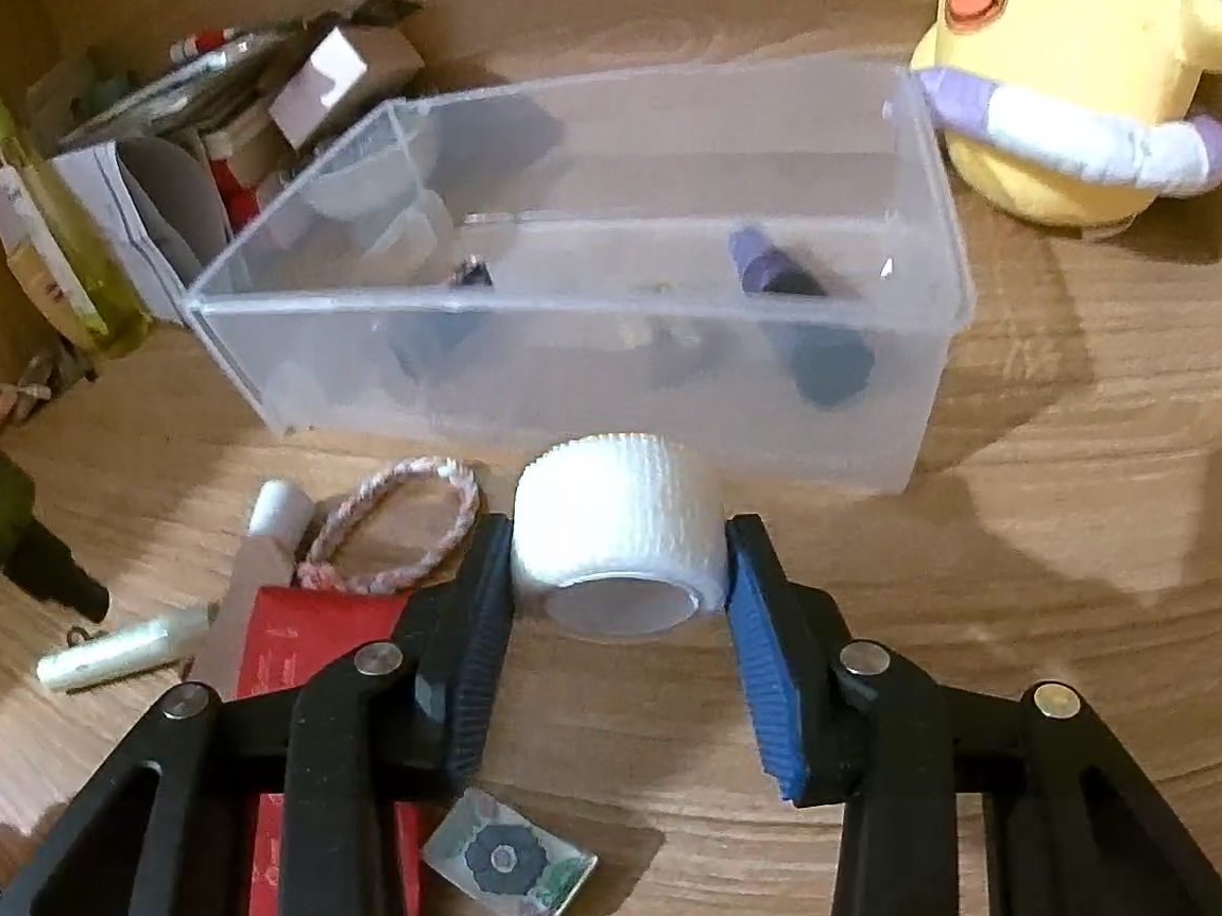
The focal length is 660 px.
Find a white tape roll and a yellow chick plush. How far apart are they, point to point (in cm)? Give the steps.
White tape roll: at (616, 519), depth: about 10.1 cm
Yellow chick plush: at (1070, 45), depth: about 17.0 cm
Gap in the image plane: about 21.6 cm
Depth gap = 17.0 - 10.1 = 6.9 cm
Distance = sqrt(gap in the image plane^2 + depth gap^2) = sqrt(21.6^2 + 6.9^2) = 22.7 cm
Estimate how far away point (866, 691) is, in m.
0.07
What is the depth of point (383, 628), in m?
0.16
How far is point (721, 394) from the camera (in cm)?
17.0
